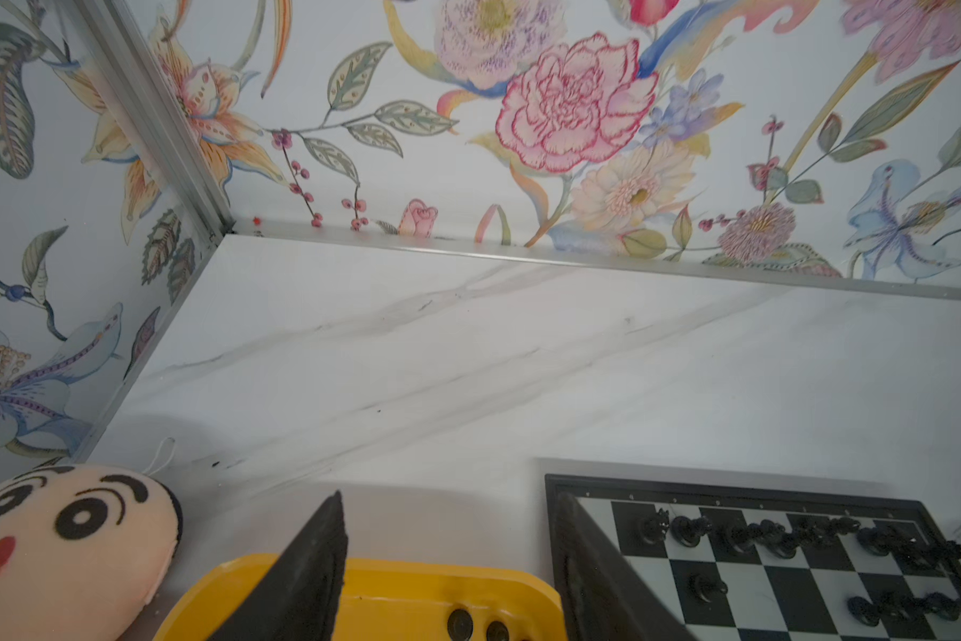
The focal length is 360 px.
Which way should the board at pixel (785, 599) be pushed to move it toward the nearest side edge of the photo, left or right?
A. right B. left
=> A
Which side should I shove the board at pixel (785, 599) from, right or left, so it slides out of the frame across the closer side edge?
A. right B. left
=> B
